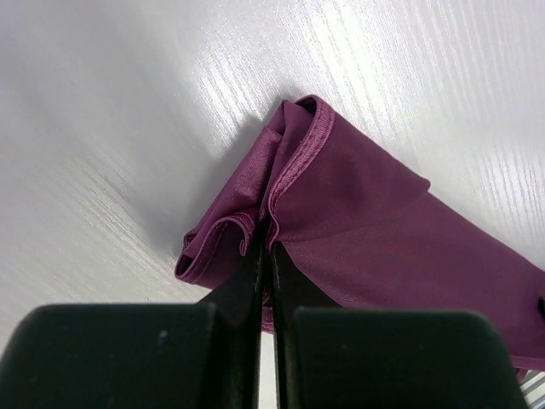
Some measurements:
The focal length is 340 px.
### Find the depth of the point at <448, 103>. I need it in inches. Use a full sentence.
The range from the camera to the point at <448, 103> is 6 in.

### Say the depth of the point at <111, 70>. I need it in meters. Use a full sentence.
The point at <111, 70> appears at a camera distance of 0.11 m.

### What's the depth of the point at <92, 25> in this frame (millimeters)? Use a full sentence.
The point at <92, 25> is at a depth of 106 mm.

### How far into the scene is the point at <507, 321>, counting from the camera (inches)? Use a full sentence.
The camera sees the point at <507, 321> at a depth of 8 in.

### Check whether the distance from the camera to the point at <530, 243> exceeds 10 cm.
yes

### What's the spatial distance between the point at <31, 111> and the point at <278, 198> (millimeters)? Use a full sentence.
Measured in 3D, the distance from the point at <31, 111> to the point at <278, 198> is 92 mm.

